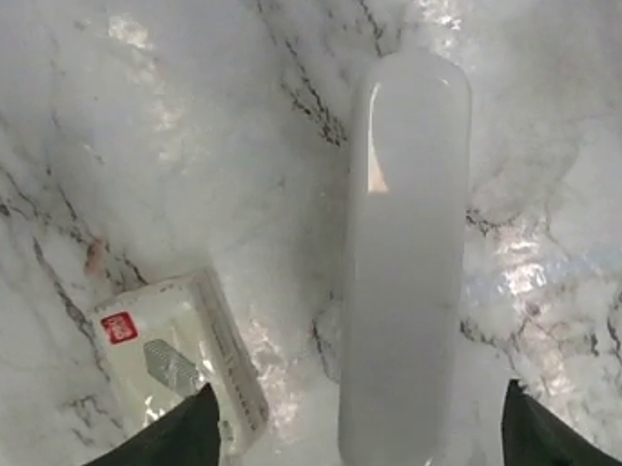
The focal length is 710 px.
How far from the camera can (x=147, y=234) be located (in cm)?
21.8

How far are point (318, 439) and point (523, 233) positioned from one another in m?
0.091

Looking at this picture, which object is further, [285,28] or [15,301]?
[15,301]

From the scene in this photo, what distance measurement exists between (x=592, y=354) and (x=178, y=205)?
13.2 cm

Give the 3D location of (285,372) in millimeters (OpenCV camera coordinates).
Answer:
(-8, 43, 220)

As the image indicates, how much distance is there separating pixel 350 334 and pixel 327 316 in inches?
1.92

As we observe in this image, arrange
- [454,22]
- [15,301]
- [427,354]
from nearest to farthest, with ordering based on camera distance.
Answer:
[427,354], [454,22], [15,301]

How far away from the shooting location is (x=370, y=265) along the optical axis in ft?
0.546

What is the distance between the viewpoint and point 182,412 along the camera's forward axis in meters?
0.131

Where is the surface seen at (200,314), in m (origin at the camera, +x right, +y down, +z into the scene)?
(-0.031, 0.023, 0.205)

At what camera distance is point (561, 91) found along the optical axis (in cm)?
19.9

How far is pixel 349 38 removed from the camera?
0.667ft

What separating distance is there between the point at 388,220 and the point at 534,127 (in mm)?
63

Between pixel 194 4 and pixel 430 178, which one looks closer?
pixel 430 178

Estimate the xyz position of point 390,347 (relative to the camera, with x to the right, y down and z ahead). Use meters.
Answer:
(0.019, 0.027, 0.166)

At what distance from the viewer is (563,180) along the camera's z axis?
20.2 cm

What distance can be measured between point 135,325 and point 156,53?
0.076 metres

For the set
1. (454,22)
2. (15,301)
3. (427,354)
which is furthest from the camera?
(15,301)

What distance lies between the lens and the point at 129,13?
0.686 ft

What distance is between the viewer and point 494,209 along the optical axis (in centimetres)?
20.6

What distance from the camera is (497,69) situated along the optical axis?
200 millimetres

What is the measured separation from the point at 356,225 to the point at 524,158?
0.212 ft

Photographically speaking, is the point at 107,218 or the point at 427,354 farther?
the point at 107,218
